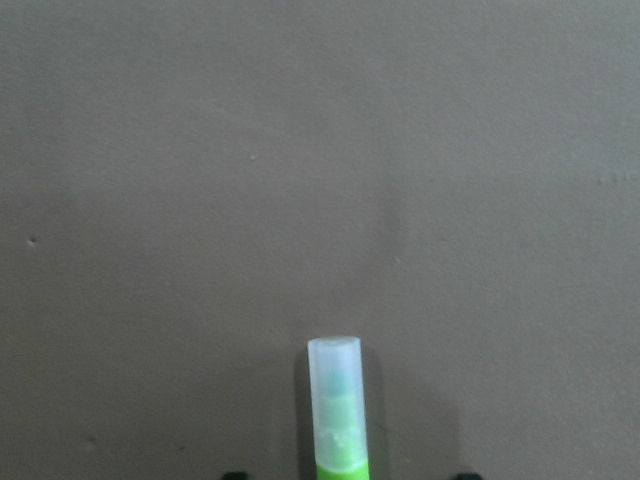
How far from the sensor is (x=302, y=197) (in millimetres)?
149

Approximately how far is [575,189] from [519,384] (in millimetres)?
65

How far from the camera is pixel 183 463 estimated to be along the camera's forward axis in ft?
0.48

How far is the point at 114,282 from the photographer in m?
0.15

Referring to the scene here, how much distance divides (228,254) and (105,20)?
86 mm

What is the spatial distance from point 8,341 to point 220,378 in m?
0.07

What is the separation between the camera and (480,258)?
14.9cm

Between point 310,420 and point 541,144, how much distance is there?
0.12m

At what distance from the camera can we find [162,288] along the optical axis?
14.7cm

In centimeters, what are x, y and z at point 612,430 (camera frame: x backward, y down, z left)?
(-14.7, 6.0, -9.3)

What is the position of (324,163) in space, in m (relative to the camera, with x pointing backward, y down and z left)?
(-0.150, -0.026, -0.001)

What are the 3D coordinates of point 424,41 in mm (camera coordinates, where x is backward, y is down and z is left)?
(-152, -66, -34)

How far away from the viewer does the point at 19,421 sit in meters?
0.14

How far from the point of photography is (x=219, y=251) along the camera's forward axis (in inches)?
5.83

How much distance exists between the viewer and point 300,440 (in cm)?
14.6

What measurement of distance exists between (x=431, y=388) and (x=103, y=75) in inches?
5.72

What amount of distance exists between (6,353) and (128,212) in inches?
2.30

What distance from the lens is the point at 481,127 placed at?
15.1 cm
